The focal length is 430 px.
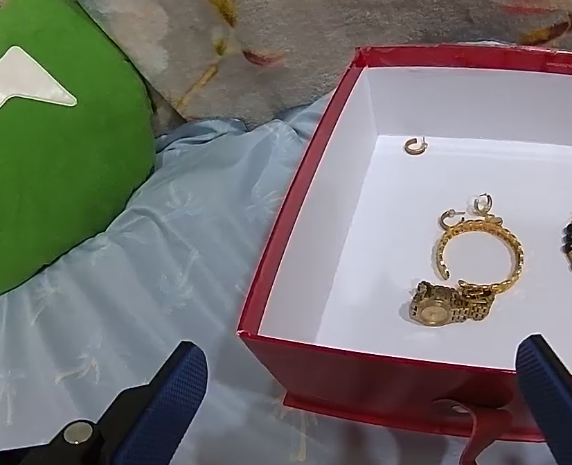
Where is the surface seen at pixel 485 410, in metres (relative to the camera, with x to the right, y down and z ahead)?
(0.078, 0.074, 0.149)

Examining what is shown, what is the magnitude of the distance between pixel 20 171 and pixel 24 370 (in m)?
0.176

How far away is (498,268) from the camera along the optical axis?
253mm

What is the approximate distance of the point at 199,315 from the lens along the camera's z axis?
0.970 ft

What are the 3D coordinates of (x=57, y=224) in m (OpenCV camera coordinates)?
(-0.224, -0.007, 0.374)

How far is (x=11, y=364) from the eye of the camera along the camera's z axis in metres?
0.299

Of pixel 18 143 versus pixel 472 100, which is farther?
pixel 18 143

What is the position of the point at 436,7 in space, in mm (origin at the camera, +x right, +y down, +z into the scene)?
(119, -189, 304)

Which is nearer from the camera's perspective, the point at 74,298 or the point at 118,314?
the point at 118,314

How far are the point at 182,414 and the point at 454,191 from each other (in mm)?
271

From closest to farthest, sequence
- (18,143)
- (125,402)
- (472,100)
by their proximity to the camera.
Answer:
(125,402) < (472,100) < (18,143)

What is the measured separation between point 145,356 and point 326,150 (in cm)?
18.8

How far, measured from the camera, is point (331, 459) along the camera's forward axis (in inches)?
8.14

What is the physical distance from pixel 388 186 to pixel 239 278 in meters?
0.135

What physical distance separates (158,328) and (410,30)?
0.318 m

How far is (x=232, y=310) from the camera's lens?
29.3 cm

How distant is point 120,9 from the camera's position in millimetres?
354

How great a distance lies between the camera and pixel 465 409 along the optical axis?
0.160 metres

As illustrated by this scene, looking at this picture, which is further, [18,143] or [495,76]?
[18,143]

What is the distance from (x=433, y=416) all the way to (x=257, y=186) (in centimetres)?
22.8

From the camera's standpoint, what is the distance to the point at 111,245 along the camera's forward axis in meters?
0.367

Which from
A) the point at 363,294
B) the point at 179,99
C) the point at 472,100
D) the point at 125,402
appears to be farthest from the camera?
the point at 179,99

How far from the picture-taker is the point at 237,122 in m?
0.455
